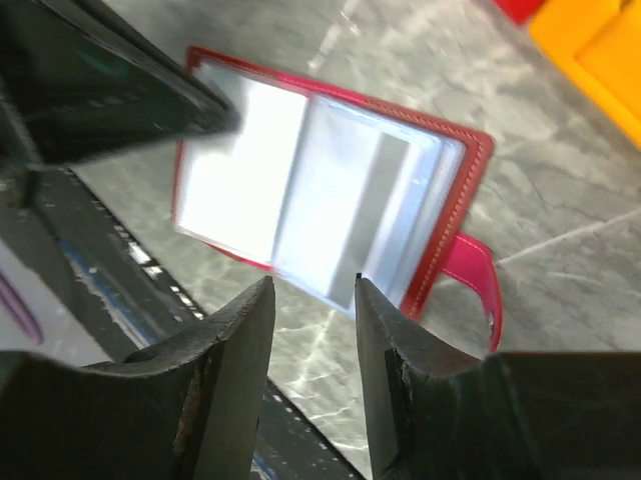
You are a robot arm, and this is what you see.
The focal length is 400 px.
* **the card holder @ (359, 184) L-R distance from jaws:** Right by 19 mm
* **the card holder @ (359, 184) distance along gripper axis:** 53 mm
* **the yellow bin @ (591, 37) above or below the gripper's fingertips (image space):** Above
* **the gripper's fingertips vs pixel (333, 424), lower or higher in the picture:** Higher
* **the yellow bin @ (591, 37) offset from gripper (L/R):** Right by 75 mm
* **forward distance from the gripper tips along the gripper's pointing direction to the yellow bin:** 26 mm
